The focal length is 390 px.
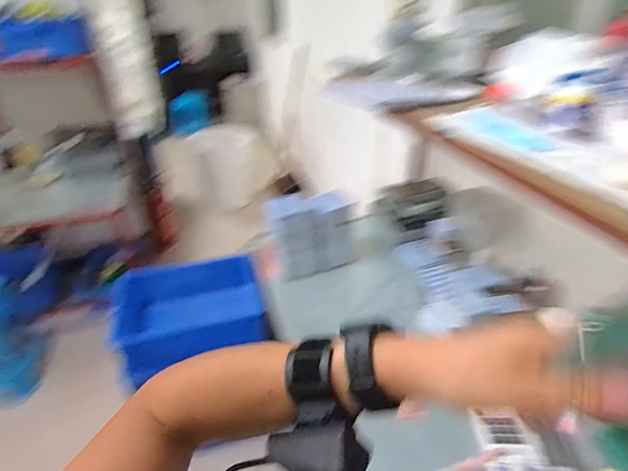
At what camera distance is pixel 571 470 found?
2.414 feet

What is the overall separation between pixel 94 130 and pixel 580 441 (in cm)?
219.0

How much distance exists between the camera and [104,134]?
2.09m

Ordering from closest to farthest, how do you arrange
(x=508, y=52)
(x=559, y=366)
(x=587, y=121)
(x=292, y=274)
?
1. (x=559, y=366)
2. (x=587, y=121)
3. (x=508, y=52)
4. (x=292, y=274)

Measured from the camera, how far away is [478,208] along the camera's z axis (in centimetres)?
122.6

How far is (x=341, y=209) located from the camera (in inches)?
48.53

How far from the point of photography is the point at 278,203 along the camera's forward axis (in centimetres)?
131.4

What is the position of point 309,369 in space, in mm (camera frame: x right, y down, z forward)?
(-3, 93, 272)

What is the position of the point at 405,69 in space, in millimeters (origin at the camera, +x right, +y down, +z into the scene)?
(268, -487, 1148)

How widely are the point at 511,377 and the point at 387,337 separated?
0.251 feet

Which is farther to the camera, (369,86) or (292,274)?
(292,274)

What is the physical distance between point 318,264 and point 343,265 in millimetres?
104

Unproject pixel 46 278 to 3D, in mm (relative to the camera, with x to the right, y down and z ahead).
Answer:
(-1610, 259, 2359)

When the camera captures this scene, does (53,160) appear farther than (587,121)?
Yes

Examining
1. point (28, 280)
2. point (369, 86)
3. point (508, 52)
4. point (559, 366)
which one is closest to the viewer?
point (559, 366)

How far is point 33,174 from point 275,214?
4.798 ft

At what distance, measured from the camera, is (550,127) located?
2.194 ft

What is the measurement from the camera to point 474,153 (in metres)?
0.64

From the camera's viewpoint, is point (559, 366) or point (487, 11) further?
point (487, 11)

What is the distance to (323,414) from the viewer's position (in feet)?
0.87

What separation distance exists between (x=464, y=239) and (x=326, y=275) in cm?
47.0

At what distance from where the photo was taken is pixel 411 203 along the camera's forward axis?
1.41m

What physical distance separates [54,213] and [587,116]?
194.4cm
